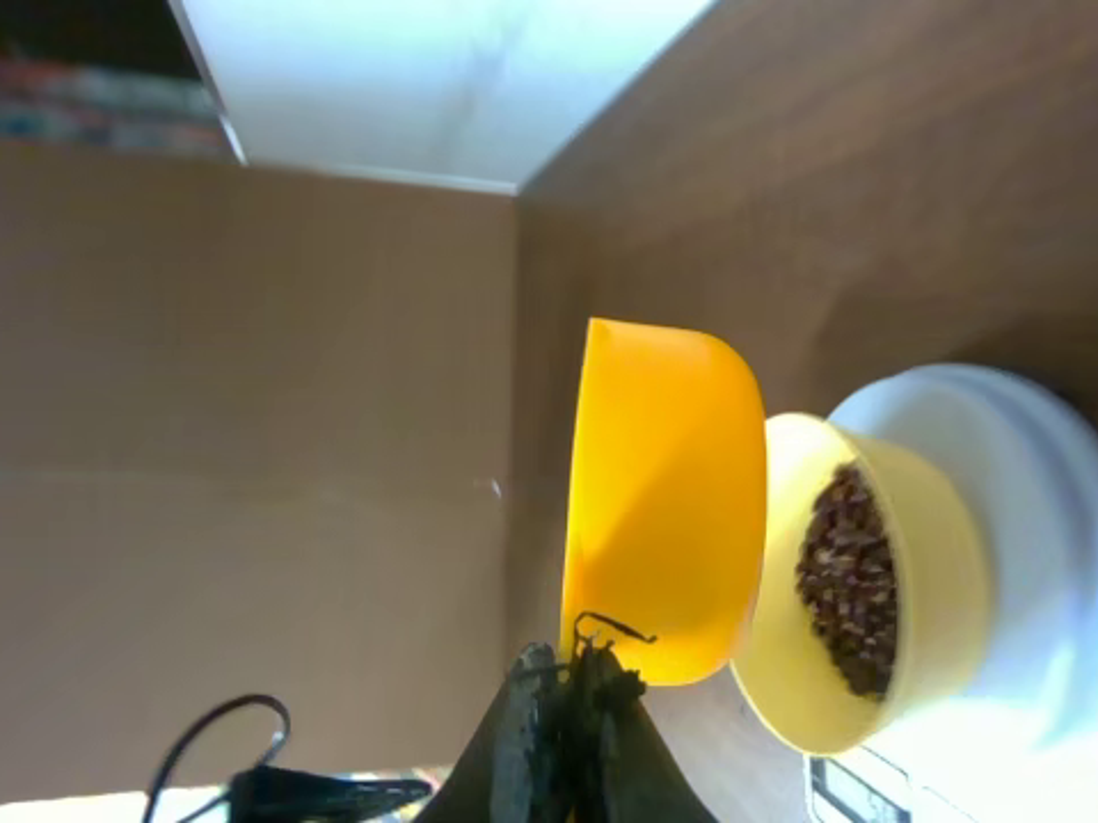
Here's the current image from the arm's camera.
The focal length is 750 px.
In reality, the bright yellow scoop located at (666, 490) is 3 centimetres wide.
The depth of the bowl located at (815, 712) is 28 centimetres.
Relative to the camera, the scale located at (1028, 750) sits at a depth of 24 centimetres.
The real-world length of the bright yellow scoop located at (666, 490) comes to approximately 6 centimetres.
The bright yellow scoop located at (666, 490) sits 12 centimetres from the camera.
